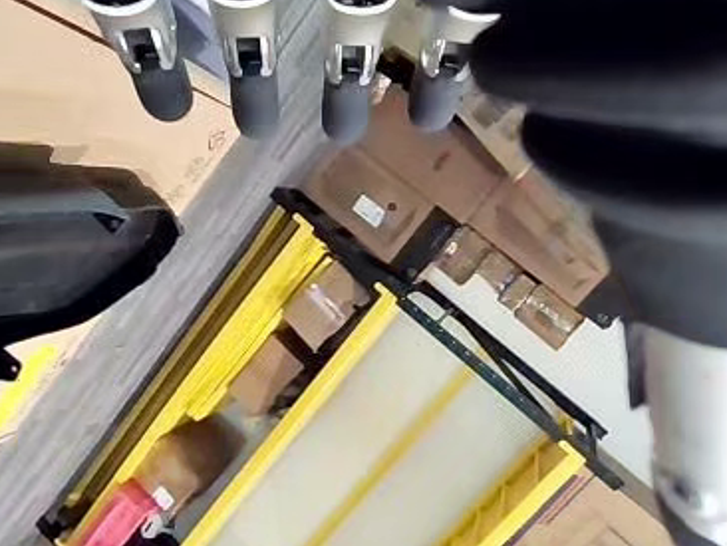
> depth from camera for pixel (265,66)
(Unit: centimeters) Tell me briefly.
I'd estimate 16.6 centimeters.
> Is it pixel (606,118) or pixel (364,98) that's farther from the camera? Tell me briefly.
That would be pixel (364,98).
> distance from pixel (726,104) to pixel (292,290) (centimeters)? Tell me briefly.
Around 207.1 centimeters, point to point.
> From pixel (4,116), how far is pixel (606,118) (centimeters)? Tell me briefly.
About 36.0 centimeters, straight-line.
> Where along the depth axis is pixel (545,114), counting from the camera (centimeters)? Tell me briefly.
Estimated at 7.6 centimeters.
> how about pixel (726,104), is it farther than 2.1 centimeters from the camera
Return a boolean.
True
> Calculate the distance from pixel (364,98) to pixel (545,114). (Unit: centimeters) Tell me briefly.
11.5 centimeters
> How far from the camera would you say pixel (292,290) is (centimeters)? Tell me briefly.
Its depth is about 210.3 centimeters.
